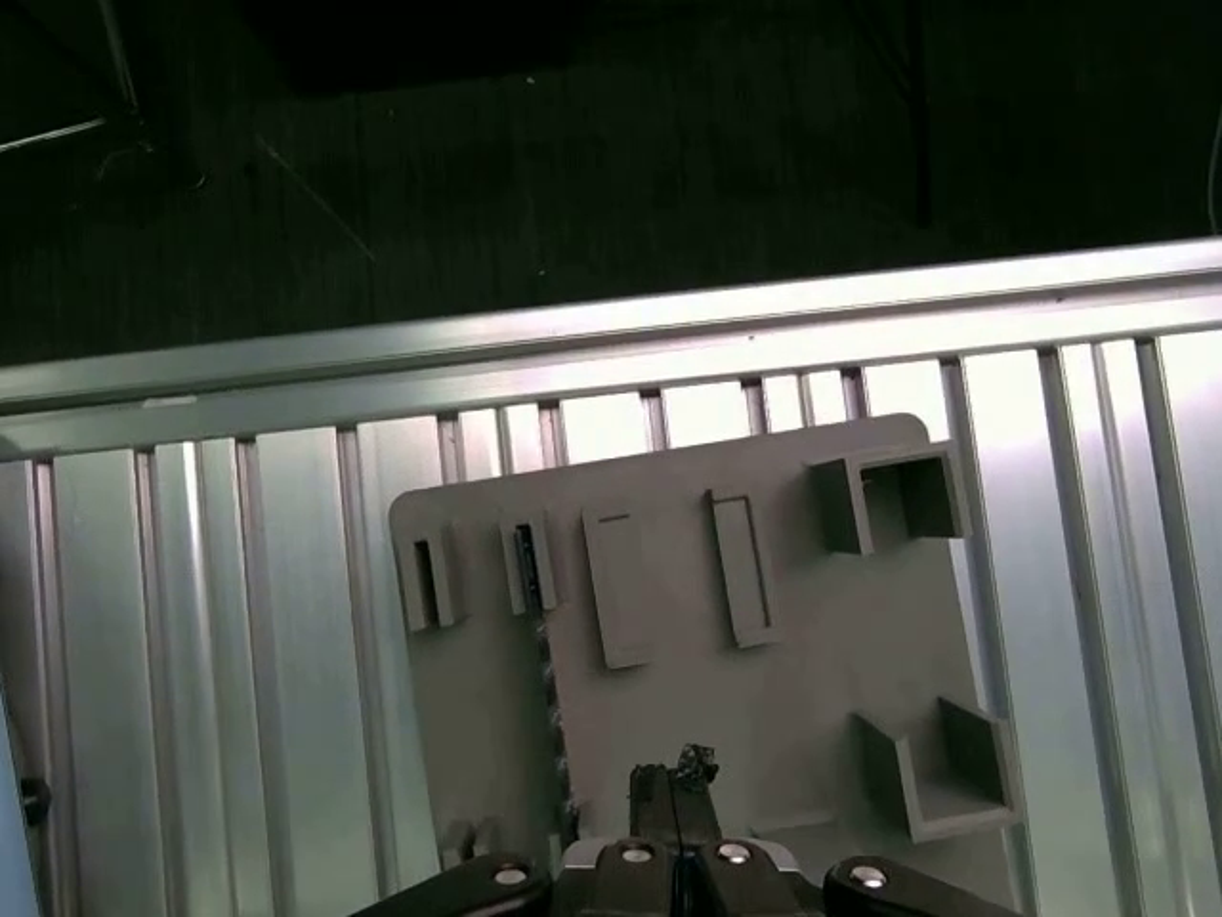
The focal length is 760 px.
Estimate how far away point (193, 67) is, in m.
1.109
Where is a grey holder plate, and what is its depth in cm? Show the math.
Position in the image: (749, 597)
Edges: (424, 742), (967, 656)
Apparent size = sqrt((967 - 424)^2 + (742 - 656)^2) = 550 px
Real size ≈ 20.6 cm
Depth = focal length * real size / apparent size = 760 * 20.6 / 550 = 28.5 cm
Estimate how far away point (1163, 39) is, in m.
1.119
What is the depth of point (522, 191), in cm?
109.2
